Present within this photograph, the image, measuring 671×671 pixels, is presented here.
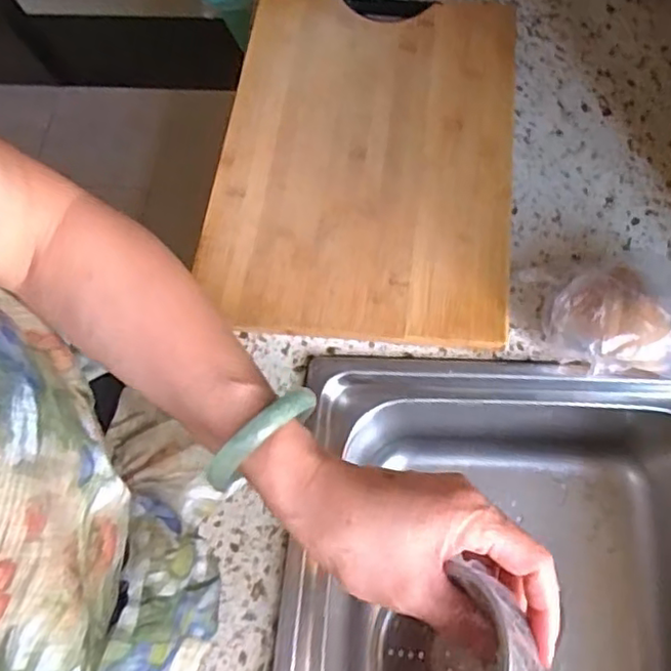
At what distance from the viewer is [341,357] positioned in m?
0.589

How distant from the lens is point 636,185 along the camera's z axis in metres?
0.610

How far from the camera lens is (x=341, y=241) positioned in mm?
596

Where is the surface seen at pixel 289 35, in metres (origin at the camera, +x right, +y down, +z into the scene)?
(-0.050, -0.329, 0.672)

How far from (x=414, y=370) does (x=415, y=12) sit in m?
0.411

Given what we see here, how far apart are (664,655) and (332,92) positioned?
0.665 metres

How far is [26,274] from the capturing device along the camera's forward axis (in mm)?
359

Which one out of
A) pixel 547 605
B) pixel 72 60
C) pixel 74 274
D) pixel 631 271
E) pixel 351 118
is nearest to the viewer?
pixel 547 605

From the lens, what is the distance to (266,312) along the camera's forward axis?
589 mm

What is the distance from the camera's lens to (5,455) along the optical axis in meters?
0.247

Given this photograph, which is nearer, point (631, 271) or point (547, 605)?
point (547, 605)

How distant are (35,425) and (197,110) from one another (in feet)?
5.152

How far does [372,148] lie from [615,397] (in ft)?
1.092

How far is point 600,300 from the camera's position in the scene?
1.634ft

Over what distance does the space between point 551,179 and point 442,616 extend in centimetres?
44.8

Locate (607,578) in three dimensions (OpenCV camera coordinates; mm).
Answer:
(292, 255, 687)

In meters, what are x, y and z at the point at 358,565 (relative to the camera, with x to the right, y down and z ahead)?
(0.013, 0.104, 0.314)

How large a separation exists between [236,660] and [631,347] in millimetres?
386

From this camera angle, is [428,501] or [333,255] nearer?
[428,501]

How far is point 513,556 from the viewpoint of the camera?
12.31 inches

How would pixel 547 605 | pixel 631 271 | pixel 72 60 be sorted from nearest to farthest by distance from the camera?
pixel 547 605 < pixel 631 271 < pixel 72 60

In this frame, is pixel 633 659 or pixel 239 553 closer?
pixel 239 553

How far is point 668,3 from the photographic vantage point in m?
0.662
